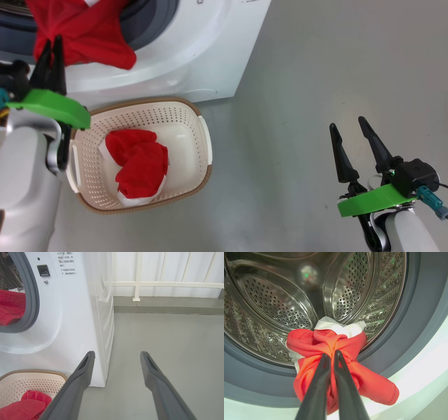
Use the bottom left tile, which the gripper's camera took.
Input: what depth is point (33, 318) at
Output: 0.335 m.
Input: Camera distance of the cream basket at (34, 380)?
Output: 0.468 m.
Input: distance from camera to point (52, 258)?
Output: 0.227 m.
